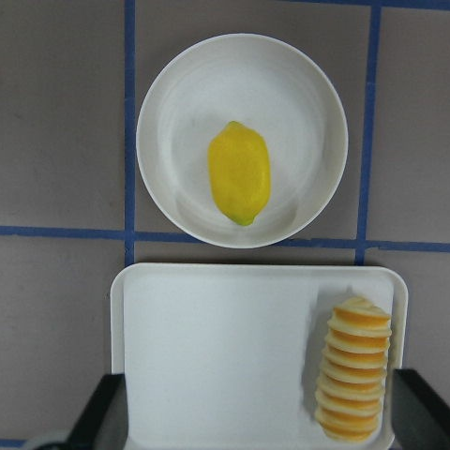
- How far are the tips of the gripper jaws from the yellow lemon? In millimetres, please.
- 251 millimeters
